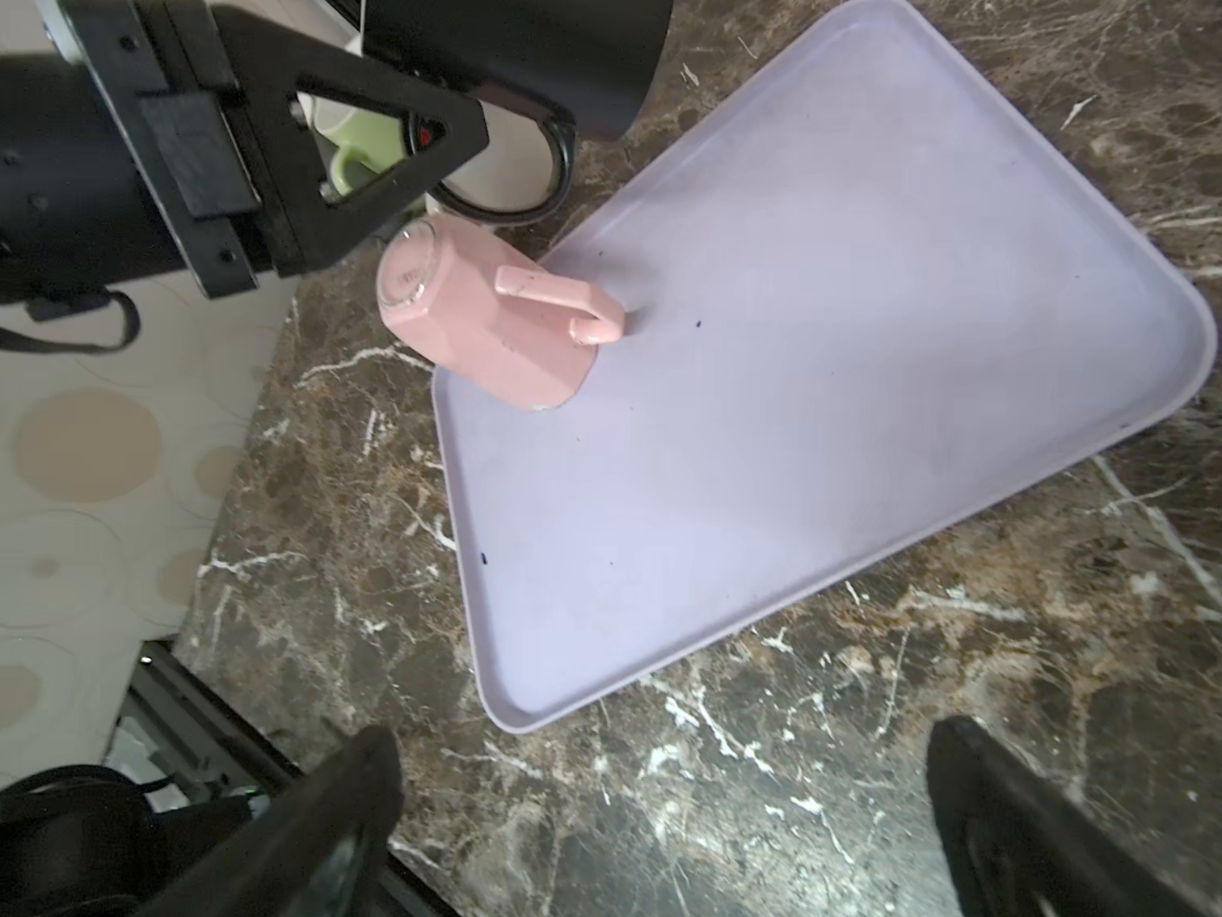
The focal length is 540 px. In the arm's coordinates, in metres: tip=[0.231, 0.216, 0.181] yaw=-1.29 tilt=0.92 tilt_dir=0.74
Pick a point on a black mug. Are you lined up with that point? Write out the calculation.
Black mug: pixel (537, 33)
Spot straight below the gripper: (863, 681)
Gap right in the image: about -0.053 m
Gap up in the image: about 0.204 m
Image right, in the arm's axes = (cos(yaw), sin(yaw)) = (cos(-1.29), sin(-1.29)) = (0.277, -0.961)
Image up, in the arm's axes = (-sin(yaw), cos(yaw)) = (0.961, 0.277)
Move = gap right * image right + gap up * image up = -0.053 * (0.277, -0.961) + 0.204 * (0.961, 0.277) = (0.181, 0.107) m
New position = tip + move = (0.231, 0.216) + (0.181, 0.107) = (0.412, 0.323) m
Length of the move = sqrt(0.181^2 + 0.107^2) = 0.210 m
Lined up (within 0.02 m)? 0.210 >= 0.02, so no
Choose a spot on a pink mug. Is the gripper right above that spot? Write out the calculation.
Pink mug: pixel (510, 323)
Spot straight below the gripper: (863, 681)
Gap right in the image: about -0.151 m
Gap up in the image: about 0.169 m
Image right, in the arm's axes = (cos(yaw), sin(yaw)) = (cos(-1.29), sin(-1.29)) = (0.277, -0.961)
Image up, in the arm's axes = (-sin(yaw), cos(yaw)) = (0.961, 0.277)
Move = gap right * image right + gap up * image up = -0.151 * (0.277, -0.961) + 0.169 * (0.961, 0.277) = (0.121, 0.192) m
New position = tip + move = (0.231, 0.216) + (0.121, 0.192) = (0.352, 0.408) m
Length of the move = sqrt(0.121^2 + 0.192^2) = 0.227 m
Lined up (within 0.02 m)? 0.227 >= 0.02, so no
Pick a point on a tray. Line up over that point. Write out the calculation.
Tray: pixel (908, 319)
Spot straight below the gripper: (863, 681)
Gap right in the image: about 0.040 m
Gap up in the image: about 0.152 m
Image right, in the arm's axes = (cos(yaw), sin(yaw)) = (cos(-1.29), sin(-1.29)) = (0.277, -0.961)
Image up, in the arm's axes = (-sin(yaw), cos(yaw)) = (0.961, 0.277)
Move = gap right * image right + gap up * image up = 0.040 * (0.277, -0.961) + 0.152 * (0.961, 0.277) = (0.157, 0.004) m
New position = tip + move = (0.231, 0.216) + (0.157, 0.004) = (0.388, 0.220) m
Length of the move = sqrt(0.157^2 + 0.004^2) = 0.157 m
Lined up already (within 0.02 m)? 0.157 >= 0.02, so no
